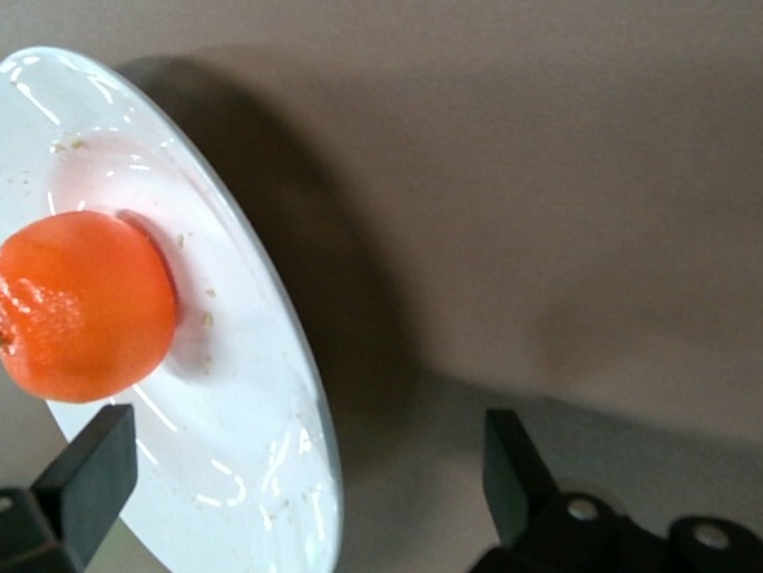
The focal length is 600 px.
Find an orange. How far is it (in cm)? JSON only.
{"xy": [77, 291], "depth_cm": 20.3}
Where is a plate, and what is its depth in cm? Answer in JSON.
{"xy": [238, 468], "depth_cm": 23.5}
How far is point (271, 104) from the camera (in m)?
0.18
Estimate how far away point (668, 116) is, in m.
0.11
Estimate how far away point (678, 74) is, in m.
0.11
